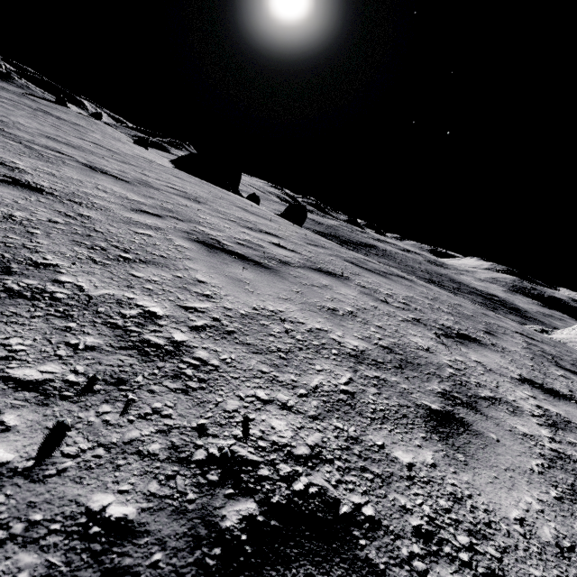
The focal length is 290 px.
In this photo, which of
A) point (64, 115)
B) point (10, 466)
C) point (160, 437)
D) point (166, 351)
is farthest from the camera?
point (64, 115)

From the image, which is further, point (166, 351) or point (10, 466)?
point (166, 351)

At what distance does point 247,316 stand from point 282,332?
0.28 metres

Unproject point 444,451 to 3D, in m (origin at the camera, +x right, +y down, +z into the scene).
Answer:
(0.81, 0.85, 1.50)

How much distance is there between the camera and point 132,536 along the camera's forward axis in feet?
2.41

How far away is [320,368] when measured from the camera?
5.99 ft

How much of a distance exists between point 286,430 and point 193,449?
40 cm

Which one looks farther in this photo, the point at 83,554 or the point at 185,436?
the point at 185,436

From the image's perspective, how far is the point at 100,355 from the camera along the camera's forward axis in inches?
49.7

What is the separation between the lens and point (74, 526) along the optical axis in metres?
0.71

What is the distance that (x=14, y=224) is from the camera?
217 centimetres

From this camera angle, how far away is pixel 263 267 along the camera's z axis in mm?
3553

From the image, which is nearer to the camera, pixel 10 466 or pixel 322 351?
pixel 10 466

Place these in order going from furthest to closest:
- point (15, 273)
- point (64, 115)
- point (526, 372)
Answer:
point (64, 115) → point (526, 372) → point (15, 273)

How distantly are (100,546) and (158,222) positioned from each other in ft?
11.8

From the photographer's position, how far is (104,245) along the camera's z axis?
2400 millimetres

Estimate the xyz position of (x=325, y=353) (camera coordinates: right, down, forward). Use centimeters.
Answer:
(26, 46, 203)

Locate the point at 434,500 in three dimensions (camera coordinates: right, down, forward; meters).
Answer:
(0.60, 0.87, 1.18)

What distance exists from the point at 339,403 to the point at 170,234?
2.79 metres

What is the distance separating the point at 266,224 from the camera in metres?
7.60

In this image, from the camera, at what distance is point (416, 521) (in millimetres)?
1064

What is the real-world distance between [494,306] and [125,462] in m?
64.2

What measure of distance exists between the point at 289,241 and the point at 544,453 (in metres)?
5.30
